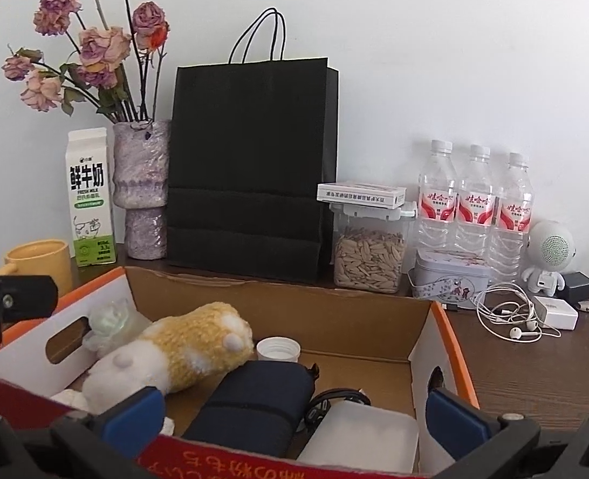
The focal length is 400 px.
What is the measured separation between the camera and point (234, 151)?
58.5 centimetres

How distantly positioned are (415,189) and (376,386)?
1.276 ft

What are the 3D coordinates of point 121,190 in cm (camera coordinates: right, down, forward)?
(-28.9, -8.8, 63.1)

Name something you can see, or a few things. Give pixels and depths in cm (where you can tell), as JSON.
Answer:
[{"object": "yellow-and-white plush toy", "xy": [183, 351], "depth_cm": 27.6}, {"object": "open cardboard box", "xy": [447, 338], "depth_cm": 28.0}, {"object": "white lidded container", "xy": [364, 438], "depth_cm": 21.2}, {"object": "white bottle cap", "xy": [279, 351]}, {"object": "dark blue pouch", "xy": [255, 405], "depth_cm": 24.4}]

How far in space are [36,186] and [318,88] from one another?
75.0cm

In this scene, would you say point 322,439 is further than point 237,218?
No

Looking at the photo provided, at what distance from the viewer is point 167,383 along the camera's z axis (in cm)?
27.4

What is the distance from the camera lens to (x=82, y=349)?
1.054 ft

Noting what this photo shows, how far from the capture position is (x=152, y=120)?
1.977 feet

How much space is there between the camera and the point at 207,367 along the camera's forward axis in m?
0.276

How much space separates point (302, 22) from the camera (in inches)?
24.18

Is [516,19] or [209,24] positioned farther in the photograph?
[209,24]

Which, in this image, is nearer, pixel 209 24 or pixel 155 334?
pixel 155 334

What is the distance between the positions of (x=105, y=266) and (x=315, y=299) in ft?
1.388

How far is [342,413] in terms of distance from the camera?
0.769ft

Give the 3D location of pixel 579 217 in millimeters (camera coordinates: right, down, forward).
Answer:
(482, -55, 559)

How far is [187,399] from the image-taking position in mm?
298

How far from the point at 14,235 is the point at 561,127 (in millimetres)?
1276
